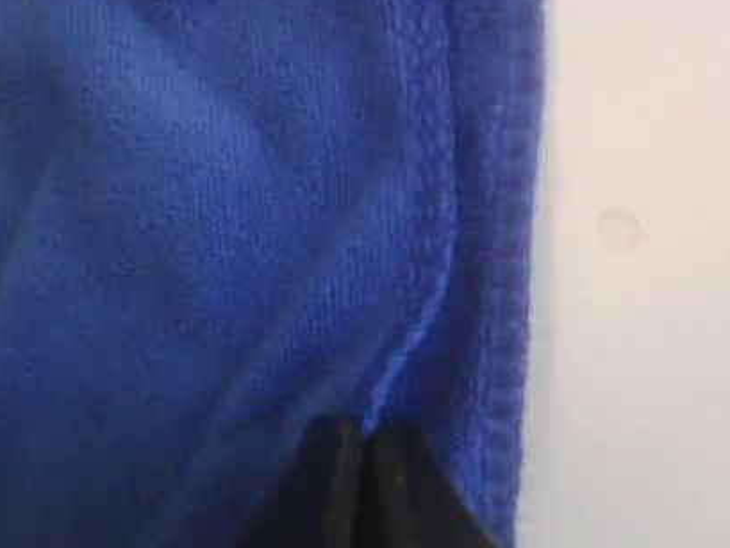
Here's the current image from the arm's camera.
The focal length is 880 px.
Query: distance camera the stitched hem at (507, 220)
[inches] Tell me briefly.
Result: 4.8 inches, roughly.
Query: What is the depth value of point (311, 323) in inches? Answer in a sentence.
Result: That's 5.1 inches.
Query: Where along the depth axis is point (575, 329), counting from the camera in inches? Tell me briefly.
Result: Depth: 5.0 inches.
